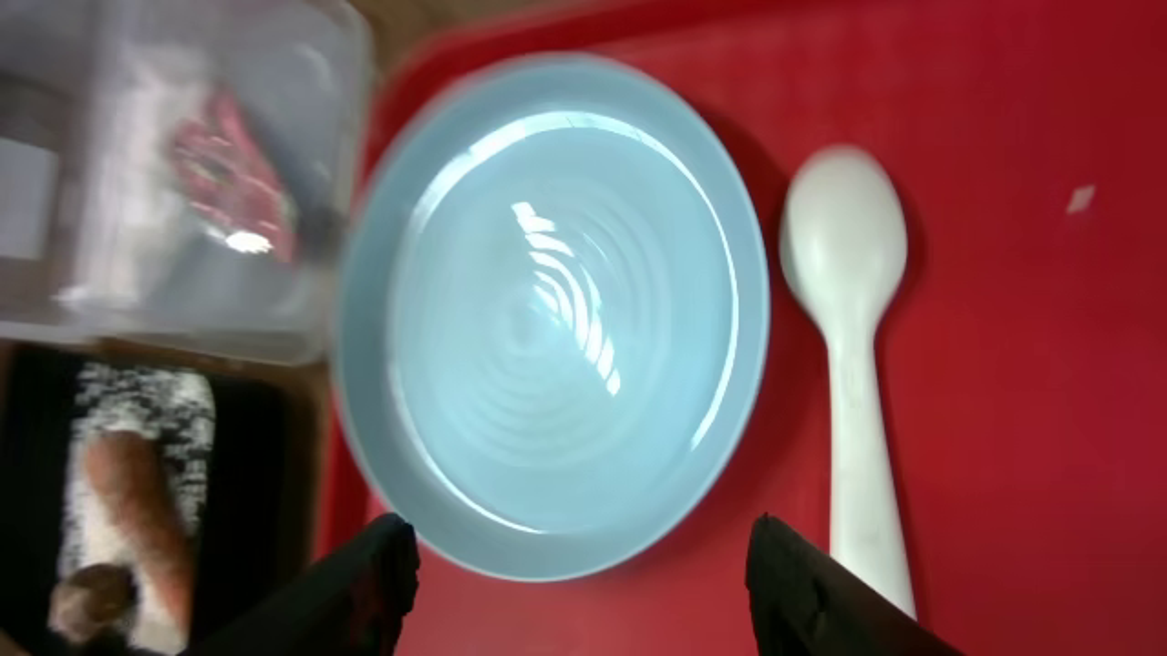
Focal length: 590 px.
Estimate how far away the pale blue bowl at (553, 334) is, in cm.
20.6
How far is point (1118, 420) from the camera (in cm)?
14.3
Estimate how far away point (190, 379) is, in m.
0.356
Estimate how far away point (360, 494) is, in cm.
27.0
